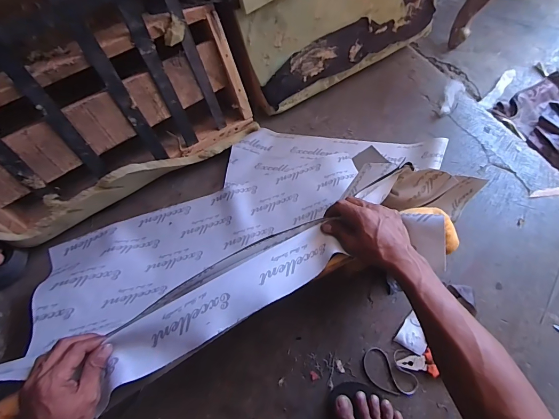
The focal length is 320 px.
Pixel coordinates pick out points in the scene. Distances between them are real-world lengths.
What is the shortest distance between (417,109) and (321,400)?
0.720m

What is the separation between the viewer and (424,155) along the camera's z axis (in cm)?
76.3

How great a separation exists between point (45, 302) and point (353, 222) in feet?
1.822

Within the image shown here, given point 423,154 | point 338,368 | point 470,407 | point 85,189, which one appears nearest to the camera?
point 470,407

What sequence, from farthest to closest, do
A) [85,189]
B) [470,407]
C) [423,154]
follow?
[423,154] → [85,189] → [470,407]

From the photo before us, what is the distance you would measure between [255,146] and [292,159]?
0.093m

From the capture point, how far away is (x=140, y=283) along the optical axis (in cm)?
64.5

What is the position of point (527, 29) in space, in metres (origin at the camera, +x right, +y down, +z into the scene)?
(0.928, -0.672, 1.167)

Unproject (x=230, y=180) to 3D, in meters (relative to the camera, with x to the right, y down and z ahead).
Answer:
(-0.112, -0.067, 0.748)

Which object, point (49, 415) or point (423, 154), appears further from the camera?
point (423, 154)

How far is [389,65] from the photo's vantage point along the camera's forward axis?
883 mm

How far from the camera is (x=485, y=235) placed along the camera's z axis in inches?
27.85

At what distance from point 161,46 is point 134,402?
64.4cm

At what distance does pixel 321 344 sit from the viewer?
61.9 centimetres

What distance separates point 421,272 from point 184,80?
0.570 m

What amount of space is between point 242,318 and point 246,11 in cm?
56.7

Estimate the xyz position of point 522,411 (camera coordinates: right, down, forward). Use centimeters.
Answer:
(23.9, 19.8, 30.7)

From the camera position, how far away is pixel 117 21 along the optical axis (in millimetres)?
590

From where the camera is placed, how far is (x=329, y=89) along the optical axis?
0.854 meters

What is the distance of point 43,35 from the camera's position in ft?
1.821

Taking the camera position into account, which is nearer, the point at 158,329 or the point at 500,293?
the point at 158,329

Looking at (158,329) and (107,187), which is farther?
(107,187)

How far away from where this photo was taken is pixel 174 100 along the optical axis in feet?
2.210
